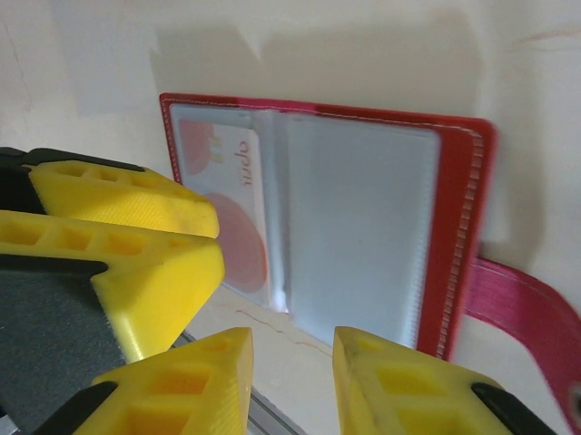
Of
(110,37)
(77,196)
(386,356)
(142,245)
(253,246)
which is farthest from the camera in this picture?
(110,37)

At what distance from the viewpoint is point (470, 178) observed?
92 millimetres

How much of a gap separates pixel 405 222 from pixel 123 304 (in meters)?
0.082

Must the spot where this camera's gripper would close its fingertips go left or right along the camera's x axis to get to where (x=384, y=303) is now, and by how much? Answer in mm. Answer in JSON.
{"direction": "right", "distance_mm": 32}

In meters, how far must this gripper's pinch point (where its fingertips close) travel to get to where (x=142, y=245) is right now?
0.049

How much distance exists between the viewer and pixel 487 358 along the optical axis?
11.3cm

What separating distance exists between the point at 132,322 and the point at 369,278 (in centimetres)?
7.8

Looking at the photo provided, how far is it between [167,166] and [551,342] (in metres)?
0.195

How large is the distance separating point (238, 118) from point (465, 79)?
81mm

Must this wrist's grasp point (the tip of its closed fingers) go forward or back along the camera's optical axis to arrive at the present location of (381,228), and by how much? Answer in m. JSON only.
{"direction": "forward", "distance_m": 0.023}

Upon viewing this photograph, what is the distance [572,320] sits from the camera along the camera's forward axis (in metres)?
0.091

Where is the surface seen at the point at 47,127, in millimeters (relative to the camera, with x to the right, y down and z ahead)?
(-241, -90, 353)

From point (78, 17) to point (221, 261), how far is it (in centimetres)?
21.1

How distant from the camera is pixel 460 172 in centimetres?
9.3

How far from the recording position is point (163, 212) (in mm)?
129

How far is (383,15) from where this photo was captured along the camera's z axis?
0.098 m

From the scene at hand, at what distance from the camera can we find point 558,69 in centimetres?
7.7

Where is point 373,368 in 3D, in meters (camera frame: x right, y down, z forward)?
(0.016, 0.029, 0.069)

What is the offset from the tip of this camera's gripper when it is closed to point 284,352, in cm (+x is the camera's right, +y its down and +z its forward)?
(-0.4, 4.1, 10.3)

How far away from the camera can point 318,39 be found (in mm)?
115

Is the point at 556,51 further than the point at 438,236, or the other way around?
the point at 438,236

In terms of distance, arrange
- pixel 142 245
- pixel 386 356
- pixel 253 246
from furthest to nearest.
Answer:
pixel 253 246
pixel 142 245
pixel 386 356

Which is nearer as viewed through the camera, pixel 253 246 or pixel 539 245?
pixel 539 245

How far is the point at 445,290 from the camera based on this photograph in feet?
0.347

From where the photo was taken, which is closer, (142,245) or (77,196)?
(142,245)

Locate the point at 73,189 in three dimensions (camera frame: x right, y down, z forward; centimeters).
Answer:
(-7.2, -0.9, 11.9)

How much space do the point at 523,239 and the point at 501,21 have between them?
0.054 metres
